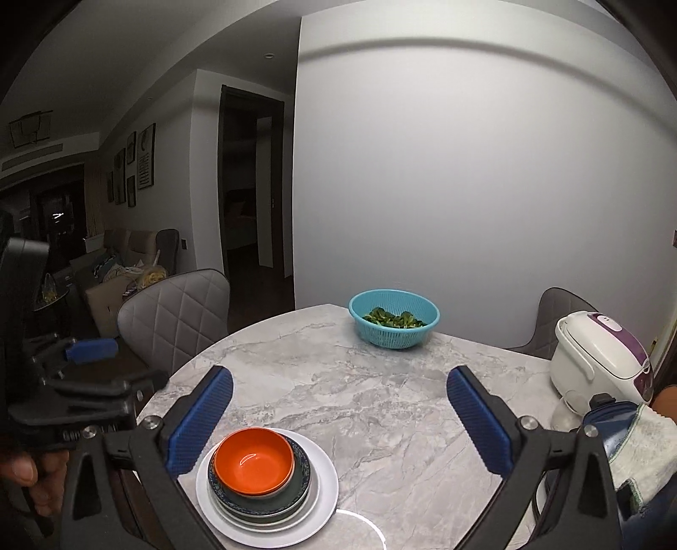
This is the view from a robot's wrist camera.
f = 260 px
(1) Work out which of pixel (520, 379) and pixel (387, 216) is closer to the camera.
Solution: pixel (520, 379)
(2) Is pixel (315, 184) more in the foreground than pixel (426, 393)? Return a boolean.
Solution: False
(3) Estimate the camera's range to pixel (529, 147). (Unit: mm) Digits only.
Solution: 750
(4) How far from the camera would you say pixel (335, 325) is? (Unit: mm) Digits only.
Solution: 816
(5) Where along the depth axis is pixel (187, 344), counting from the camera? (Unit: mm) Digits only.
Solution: 829
